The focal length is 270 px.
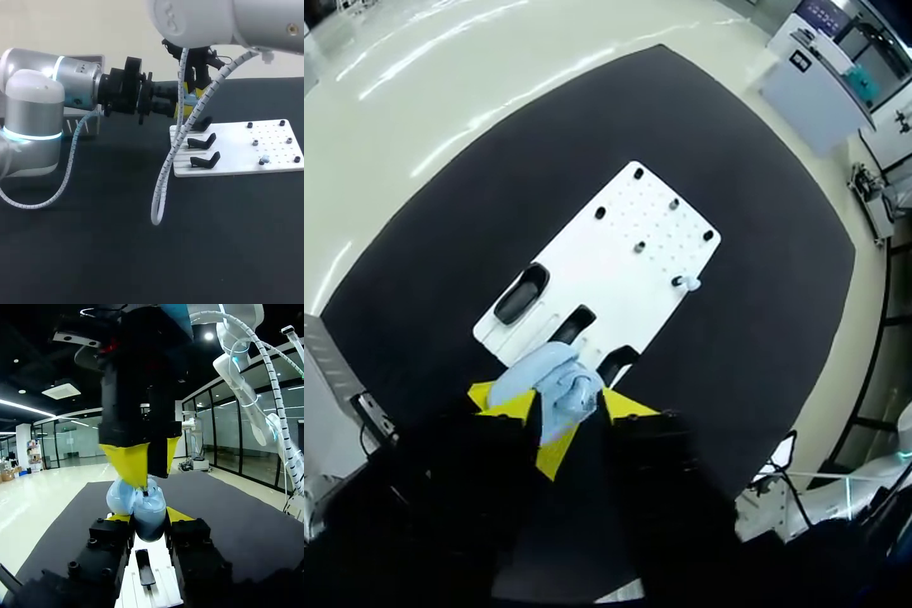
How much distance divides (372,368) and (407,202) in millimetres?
227

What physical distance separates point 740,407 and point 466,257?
40.6cm

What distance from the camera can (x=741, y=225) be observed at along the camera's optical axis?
0.35 metres

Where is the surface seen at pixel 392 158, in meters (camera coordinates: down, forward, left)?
(-0.232, 0.270, 0.332)

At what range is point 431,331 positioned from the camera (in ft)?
0.84

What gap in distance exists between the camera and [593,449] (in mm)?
279

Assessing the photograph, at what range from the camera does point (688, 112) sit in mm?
366

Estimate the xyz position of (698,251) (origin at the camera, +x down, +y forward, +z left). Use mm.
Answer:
(-66, 327, -117)

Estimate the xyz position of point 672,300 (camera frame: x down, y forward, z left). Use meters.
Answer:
(-0.005, 0.313, -0.078)

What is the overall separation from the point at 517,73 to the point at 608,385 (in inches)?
20.10

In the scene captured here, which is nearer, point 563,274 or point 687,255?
point 563,274

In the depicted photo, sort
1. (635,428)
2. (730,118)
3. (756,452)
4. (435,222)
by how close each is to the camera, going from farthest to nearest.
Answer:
(730,118) → (756,452) → (435,222) → (635,428)

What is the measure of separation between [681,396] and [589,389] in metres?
0.23

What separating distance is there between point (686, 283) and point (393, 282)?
0.35 metres

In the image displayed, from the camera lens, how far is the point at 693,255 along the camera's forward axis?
0.33 meters

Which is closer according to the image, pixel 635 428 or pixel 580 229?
pixel 635 428

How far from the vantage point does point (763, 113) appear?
1.807 ft

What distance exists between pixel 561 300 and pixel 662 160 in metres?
0.24

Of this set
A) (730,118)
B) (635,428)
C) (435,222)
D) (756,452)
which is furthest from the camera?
(730,118)

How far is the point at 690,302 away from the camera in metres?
0.32

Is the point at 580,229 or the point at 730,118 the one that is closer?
the point at 580,229

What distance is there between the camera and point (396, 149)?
27.3cm

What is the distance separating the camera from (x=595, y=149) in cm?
31.9
